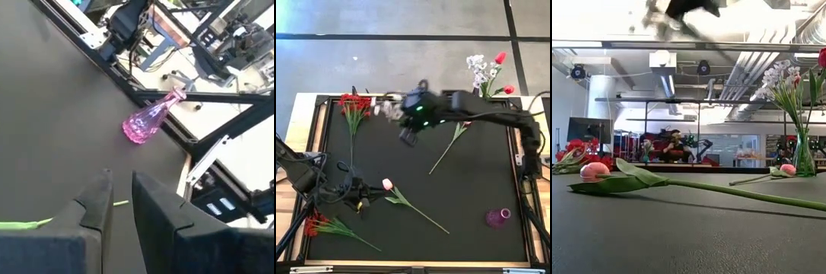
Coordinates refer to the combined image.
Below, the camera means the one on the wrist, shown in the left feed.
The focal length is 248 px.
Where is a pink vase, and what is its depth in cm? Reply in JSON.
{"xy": [144, 124], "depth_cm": 52.7}
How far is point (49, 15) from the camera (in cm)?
64.1
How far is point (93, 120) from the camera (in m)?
0.51
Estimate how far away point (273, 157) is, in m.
4.03
